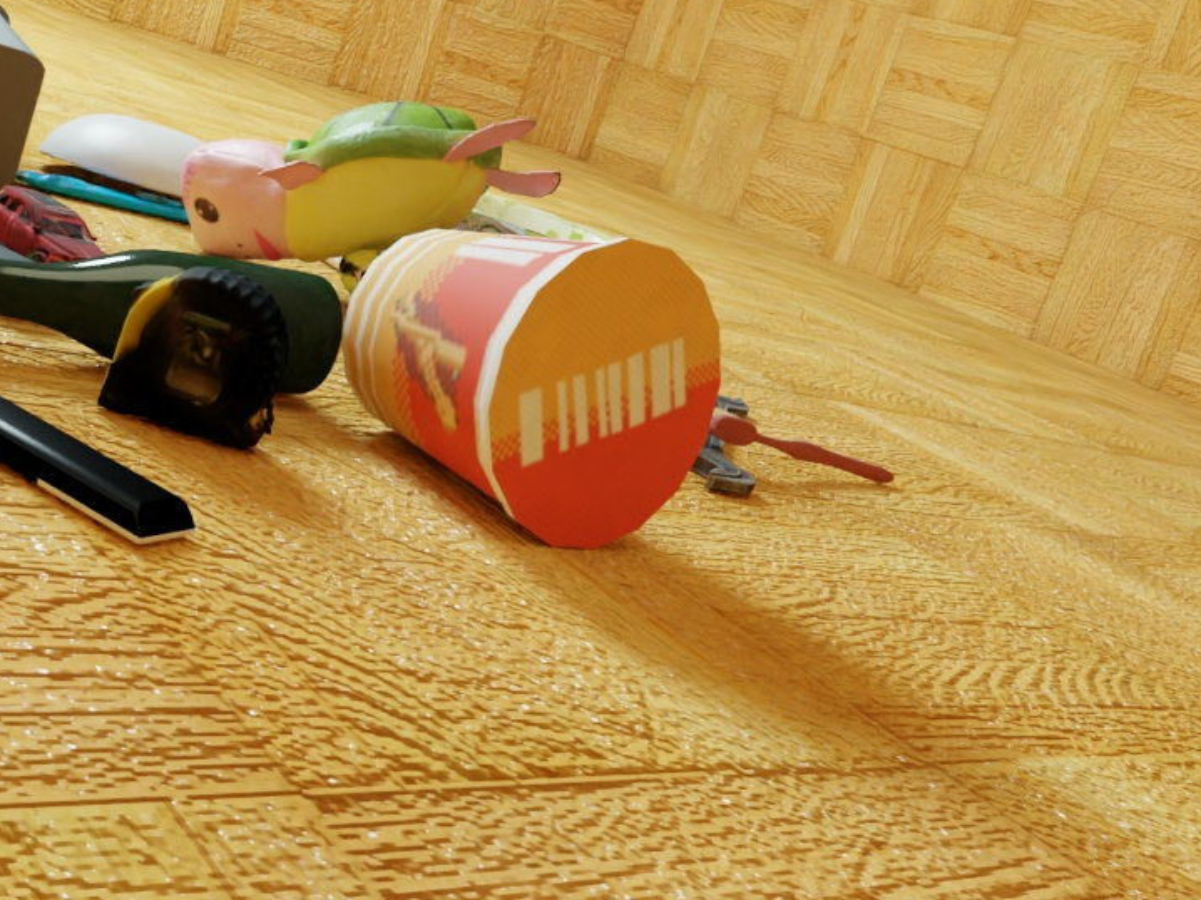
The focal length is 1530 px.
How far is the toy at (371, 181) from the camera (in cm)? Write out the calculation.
Edge pixels: (185, 208), (533, 124)
True span parallel to the image plane ≈ 21.8 cm
Span in pixels = √((533 − 185)² + (208 − 124)²) = 358 px
Distance from the camera = focal length × true span ÷ span in pixels = 1530 × 21.8 ÷ 358 = 93.2 cm
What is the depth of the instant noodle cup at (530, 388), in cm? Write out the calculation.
Edge pixels: (345, 372), (721, 372)
True span parallel to the image plane ≈ 15.9 cm
Span in pixels = 721 − 345 = 376 px
Distance from the camera = focal length × true span ÷ span in pixels = 1530 × 15.9 ÷ 376 = 64.7 cm
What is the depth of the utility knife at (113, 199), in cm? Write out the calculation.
Edge pixels: (17, 174), (186, 213)
True span parallel to the image plane ≈ 11.5 cm
Span in pixels = √((186 − 17)² + (213 − 174)²) = 173 px
Distance from the camera = focal length × true span ÷ span in pixels = 1530 × 11.5 ÷ 173 = 101.7 cm
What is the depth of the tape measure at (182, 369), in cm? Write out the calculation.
Edge pixels: (120, 327), (281, 377)
True span parallel to the image plane ≈ 6.5 cm
Span in pixels = √((281 − 120)² + (377 − 327)²) = 169 px
Distance from the camera = focal length × true span ÷ span in pixels = 1530 × 6.5 ÷ 169 = 58.8 cm
